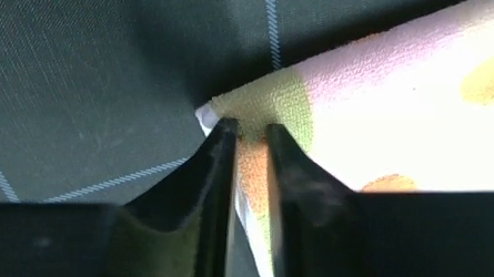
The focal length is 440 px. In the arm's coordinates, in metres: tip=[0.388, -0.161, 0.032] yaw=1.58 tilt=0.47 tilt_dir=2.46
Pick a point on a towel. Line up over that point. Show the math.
Towel: at (483, 95)
Where the gripper would land: (249, 126)
Offset right in the picture: about 0.109 m
Offset up in the picture: about -0.011 m (measured in the arm's xy plane; from this camera angle, the point appears above the landing spot)
Picture right, in the arm's axes = (cos(yaw), sin(yaw)) = (cos(1.58), sin(1.58)) = (-0.009, 1.000)
Picture up, in the arm's axes = (-sin(yaw), cos(yaw)) = (-1.000, -0.009)
Move = offset right * picture right + offset up * picture up = 0.109 * (-0.009, 1.000) + (-0.011) * (-1.000, -0.009) = (0.010, 0.109) m
Goal = tip + move = (0.388, -0.161) + (0.010, 0.109) = (0.398, -0.052) m
Length of the move = sqrt(0.010^2 + 0.109^2) = 0.109 m
Lined up before the move (within 0.02 m)? 0.109 >= 0.02, so no
